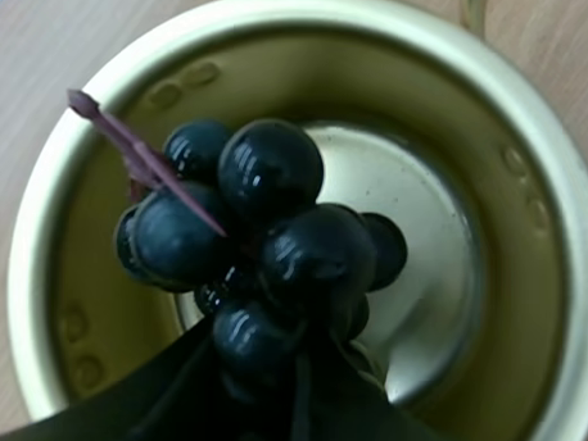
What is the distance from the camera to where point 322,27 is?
0.138 meters

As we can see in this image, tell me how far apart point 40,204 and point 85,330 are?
0.142 feet

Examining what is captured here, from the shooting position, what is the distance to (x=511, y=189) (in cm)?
14.1

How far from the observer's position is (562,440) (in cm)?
11.5

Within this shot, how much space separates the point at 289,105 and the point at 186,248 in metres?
0.091

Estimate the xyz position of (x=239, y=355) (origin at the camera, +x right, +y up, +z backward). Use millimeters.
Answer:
(-10, -26, -98)

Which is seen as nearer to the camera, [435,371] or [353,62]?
[353,62]

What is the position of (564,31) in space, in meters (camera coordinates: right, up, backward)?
(0.106, 0.074, -0.186)

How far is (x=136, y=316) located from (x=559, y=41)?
192 mm

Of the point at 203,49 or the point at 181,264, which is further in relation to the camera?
the point at 203,49

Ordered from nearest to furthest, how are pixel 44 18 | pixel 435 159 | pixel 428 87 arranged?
pixel 428 87 < pixel 435 159 < pixel 44 18

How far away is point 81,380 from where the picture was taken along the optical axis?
0.157 metres

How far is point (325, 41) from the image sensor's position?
0.143 metres

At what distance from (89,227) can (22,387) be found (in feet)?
0.166

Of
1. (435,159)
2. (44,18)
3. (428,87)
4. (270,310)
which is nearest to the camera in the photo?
(270,310)

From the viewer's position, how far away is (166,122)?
0.165 m

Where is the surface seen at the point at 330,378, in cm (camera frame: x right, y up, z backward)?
(0.6, -2.7, -8.5)

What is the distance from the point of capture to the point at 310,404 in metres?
0.073

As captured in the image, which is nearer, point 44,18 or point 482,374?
point 482,374

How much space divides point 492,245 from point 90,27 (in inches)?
7.96

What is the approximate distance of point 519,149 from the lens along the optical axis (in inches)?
4.95

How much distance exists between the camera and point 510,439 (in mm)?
125

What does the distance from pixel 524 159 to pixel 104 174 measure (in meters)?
0.127
